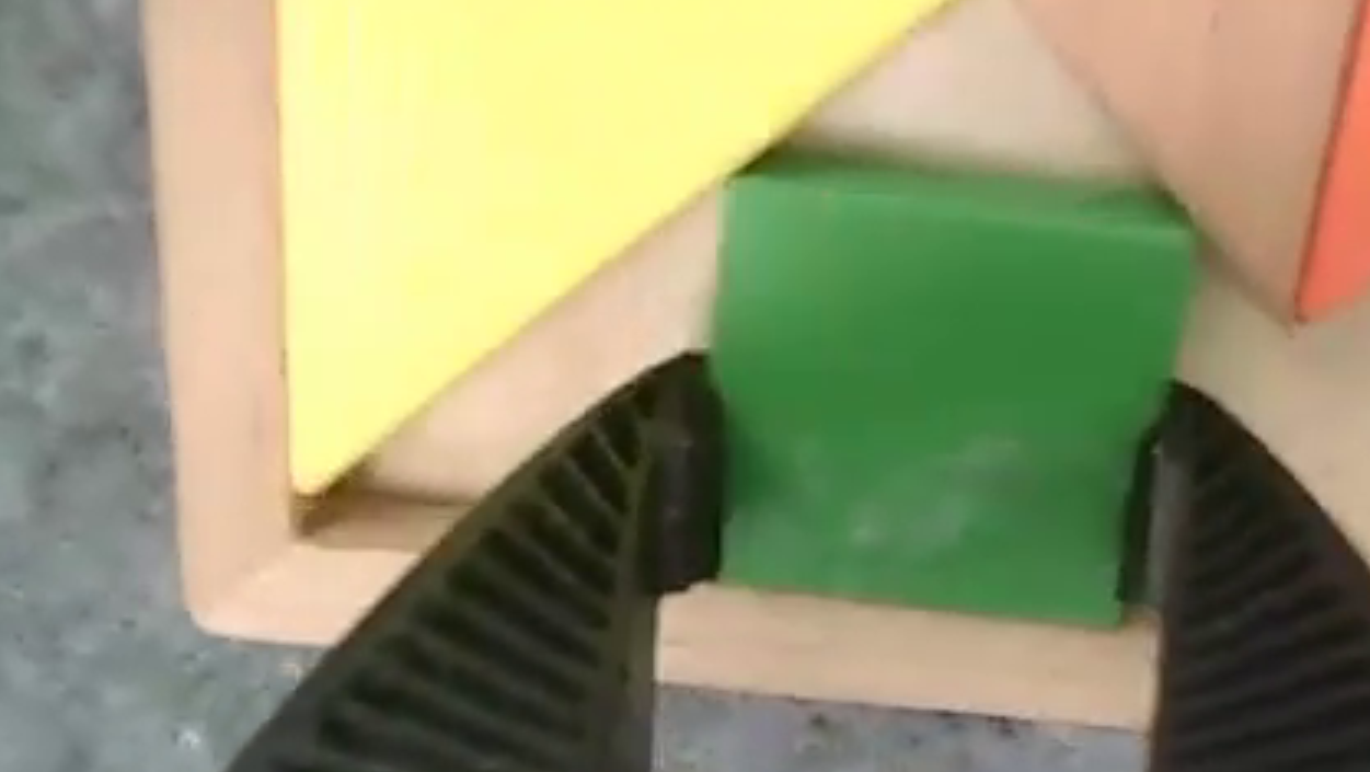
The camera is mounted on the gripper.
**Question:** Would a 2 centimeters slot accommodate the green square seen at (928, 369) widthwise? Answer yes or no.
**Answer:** no

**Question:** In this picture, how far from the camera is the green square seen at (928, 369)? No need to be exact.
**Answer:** 13 centimeters

